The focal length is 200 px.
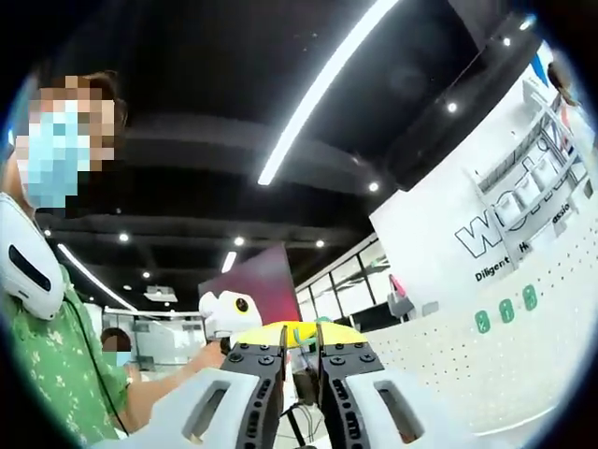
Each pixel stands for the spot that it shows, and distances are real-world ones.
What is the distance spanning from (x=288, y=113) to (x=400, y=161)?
1677mm

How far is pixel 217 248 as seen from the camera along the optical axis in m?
3.310

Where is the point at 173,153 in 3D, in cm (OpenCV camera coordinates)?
(-140.7, -85.0, 170.7)

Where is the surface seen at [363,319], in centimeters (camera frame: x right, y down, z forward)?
(122.5, 176.6, 357.5)

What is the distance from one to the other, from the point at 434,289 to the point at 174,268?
4737 mm

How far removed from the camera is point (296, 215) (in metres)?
3.207

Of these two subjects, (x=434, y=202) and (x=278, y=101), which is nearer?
(x=278, y=101)

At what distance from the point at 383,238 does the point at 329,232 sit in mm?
1103

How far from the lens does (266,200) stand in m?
2.774

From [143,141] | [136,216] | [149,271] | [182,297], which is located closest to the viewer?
[143,141]

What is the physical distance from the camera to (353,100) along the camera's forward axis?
1777mm

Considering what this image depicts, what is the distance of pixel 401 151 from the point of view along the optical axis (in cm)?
235.7

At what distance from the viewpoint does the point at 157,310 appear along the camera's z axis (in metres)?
5.311

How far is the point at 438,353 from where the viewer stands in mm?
271

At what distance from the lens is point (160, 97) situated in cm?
121.3

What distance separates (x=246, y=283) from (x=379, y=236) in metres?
2.587

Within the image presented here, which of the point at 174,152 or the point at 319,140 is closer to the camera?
the point at 174,152
